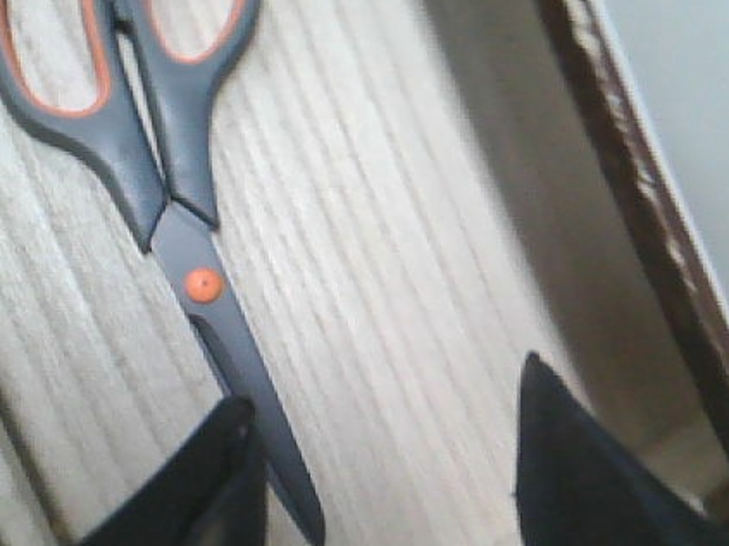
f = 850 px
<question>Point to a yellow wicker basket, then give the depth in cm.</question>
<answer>I can't tell, because I don't see any yellow wicker basket.</answer>
